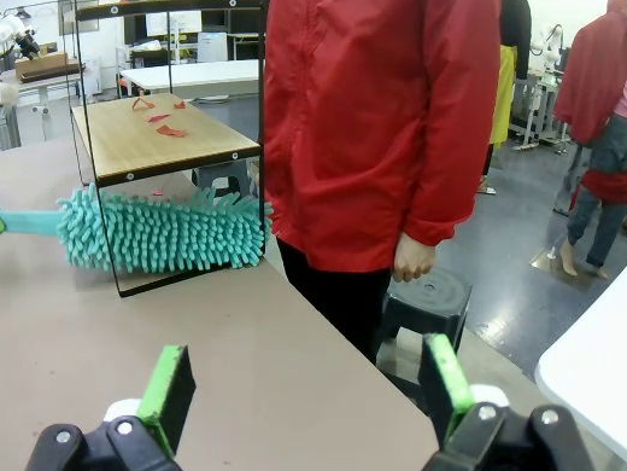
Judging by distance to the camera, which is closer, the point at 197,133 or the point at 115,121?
the point at 197,133

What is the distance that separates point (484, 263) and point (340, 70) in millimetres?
1899

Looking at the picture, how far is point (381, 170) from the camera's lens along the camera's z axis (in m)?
0.606

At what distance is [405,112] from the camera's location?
0.576 metres

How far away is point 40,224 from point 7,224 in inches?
1.85

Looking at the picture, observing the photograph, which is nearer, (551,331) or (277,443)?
(277,443)

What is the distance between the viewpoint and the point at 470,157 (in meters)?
0.544

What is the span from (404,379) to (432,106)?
946 millimetres

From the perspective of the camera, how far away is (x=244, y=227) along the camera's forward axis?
57.9 centimetres

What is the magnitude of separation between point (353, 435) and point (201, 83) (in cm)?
176.6

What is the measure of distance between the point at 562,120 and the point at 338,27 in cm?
191.1

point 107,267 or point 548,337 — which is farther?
point 548,337

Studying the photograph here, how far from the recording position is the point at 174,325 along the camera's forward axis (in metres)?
0.472

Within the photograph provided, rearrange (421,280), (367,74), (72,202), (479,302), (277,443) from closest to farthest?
(277,443) → (72,202) → (367,74) → (421,280) → (479,302)

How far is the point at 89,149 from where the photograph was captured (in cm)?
49.3

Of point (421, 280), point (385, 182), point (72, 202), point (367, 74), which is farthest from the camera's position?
point (421, 280)

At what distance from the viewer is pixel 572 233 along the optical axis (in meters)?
2.079

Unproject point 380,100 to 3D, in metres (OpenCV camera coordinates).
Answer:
(0.093, -0.184, 0.572)

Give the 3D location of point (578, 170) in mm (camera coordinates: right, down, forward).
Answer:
(1898, -448, 2674)

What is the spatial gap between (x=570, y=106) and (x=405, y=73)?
6.028 ft

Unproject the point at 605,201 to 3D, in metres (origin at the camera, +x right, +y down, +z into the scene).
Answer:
(1.536, -0.171, 1.905)

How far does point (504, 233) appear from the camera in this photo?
2515 mm

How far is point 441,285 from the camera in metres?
1.324
